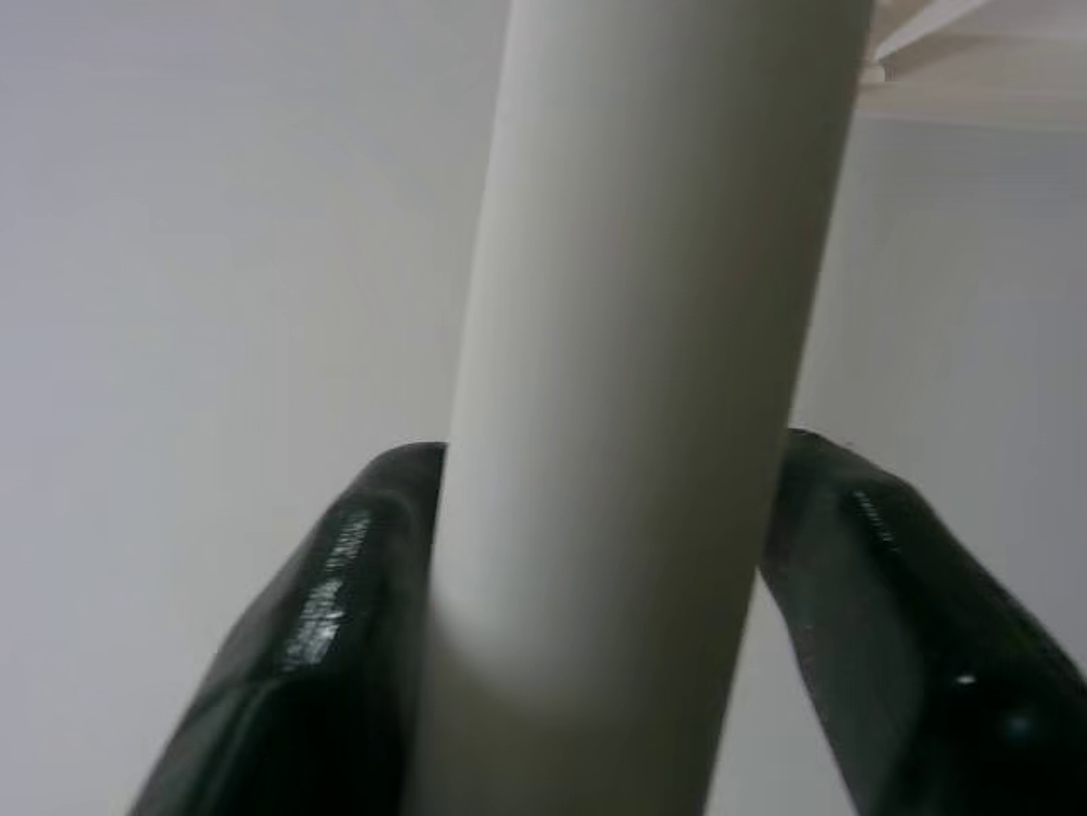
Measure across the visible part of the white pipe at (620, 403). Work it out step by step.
Actual size ~ 3.2 cm
Opposite edges: (460, 380), (782, 428)
Size in pixels = sqrt((782 - 460)**2 + (428 - 380)**2) = 326 px
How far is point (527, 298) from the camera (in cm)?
6.3
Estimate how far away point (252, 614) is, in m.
0.062
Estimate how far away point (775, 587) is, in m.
0.088
